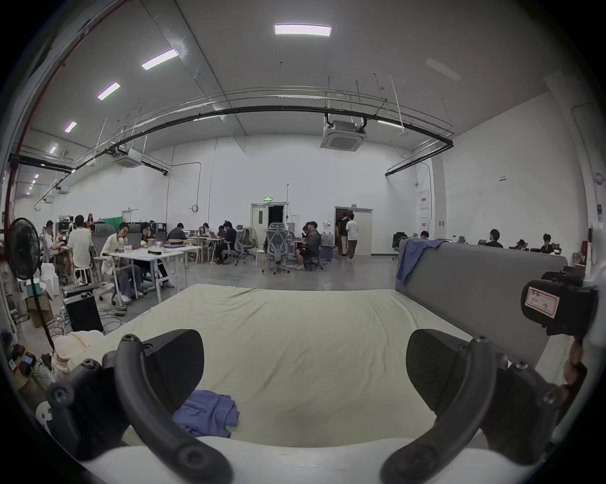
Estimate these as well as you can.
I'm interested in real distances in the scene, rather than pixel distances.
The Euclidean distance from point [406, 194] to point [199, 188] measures 9.7 metres.
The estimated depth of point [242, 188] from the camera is 7.3 metres.
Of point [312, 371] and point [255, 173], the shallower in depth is point [312, 371].
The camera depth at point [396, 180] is 7.4 metres.
